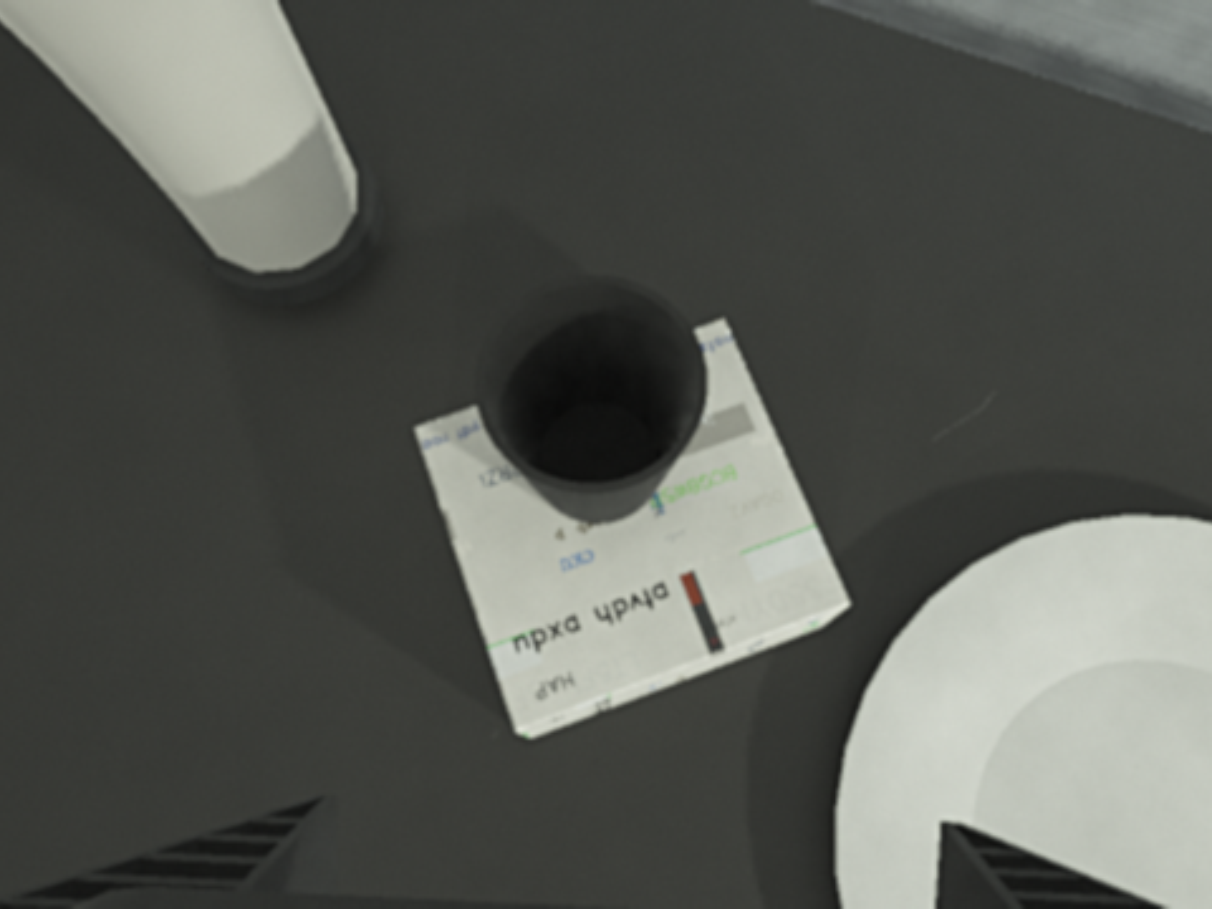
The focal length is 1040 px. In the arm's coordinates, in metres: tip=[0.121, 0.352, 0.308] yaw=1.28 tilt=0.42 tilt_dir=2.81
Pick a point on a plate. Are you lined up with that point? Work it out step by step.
Plate: at (1147, 725)
Going straight down, the gripper lands at: (627, 806)
Error right in the image ≈ 0.210 m
Error up in the image ≈ 0.039 m
Image right, in the arm's axes = (cos(yaw), sin(yaw)) = (cos(1.28), sin(1.28)) = (0.287, 0.958)
Image up, in the arm's axes = (-sin(yaw), cos(yaw)) = (-0.958, 0.287)
Move = error right × image right + error up × image up = 0.210 × (0.287, 0.958) + 0.039 × (-0.958, 0.287) = (0.023, 0.212) m
Goal = tip + move = (0.121, 0.352) + (0.023, 0.212) = (0.144, 0.564) m
Length of the move = √(0.023² + 0.212²) = 0.213 m
Lined up (within 0.02 m)? 0.213 ≥ 0.02, so no
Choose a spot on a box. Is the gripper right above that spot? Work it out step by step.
Box: at (642, 569)
Going straight down, the gripper lands at: (627, 806)
Error right in the image ≈ 0.003 m
Error up in the image ≈ 0.085 m
Image right, in the arm's axes = (cos(yaw), sin(yaw)) = (cos(1.28), sin(1.28)) = (0.287, 0.958)
Image up, in the arm's axes = (-sin(yaw), cos(yaw)) = (-0.958, 0.287)
Move = error right × image right + error up × image up = 0.003 × (0.287, 0.958) + 0.085 × (-0.958, 0.287) = (-0.081, 0.027) m
Goal = tip + move = (0.121, 0.352) + (-0.081, 0.027) = (0.040, 0.379) m
Length of the move = √((-0.081)² + 0.027²) = 0.085 m
Lined up (within 0.02 m)? 0.085 ≥ 0.02, so no
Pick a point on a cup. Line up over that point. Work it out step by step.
Cup: at (592, 392)
Going straight down, the gripper lands at: (627, 806)
Error right in the image ≈ -0.018 m
Error up in the image ≈ 0.150 m
Image right, in the arm's axes = (cos(yaw), sin(yaw)) = (cos(1.28), sin(1.28)) = (0.287, 0.958)
Image up, in the arm's axes = (-sin(yaw), cos(yaw)) = (-0.958, 0.287)
Move = error right × image right + error up × image up = -0.018 × (0.287, 0.958) + 0.150 × (-0.958, 0.287) = (-0.149, 0.026) m
Goal = tip + move = (0.121, 0.352) + (-0.149, 0.026) = (-0.028, 0.378) m
Length of the move = √((-0.149)² + 0.026²) = 0.151 m
Lined up already (within 0.02 m)? 0.151 ≥ 0.02, so no
